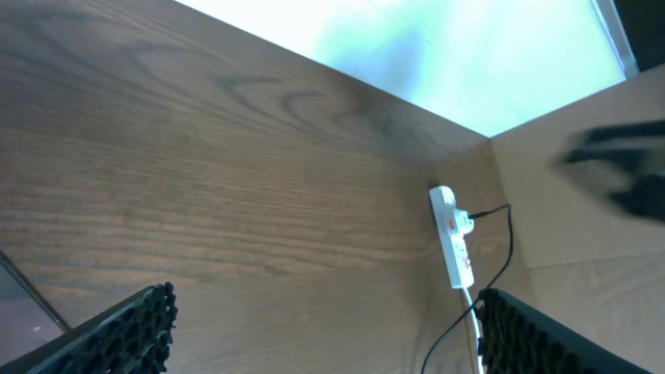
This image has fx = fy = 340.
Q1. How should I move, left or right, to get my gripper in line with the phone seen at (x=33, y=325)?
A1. Left!

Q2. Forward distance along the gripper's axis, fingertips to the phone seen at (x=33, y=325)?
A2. Something like 10.6 cm.

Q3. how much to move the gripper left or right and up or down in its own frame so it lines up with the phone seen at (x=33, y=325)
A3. Move 22.3 cm to the left and 12.9 cm down.

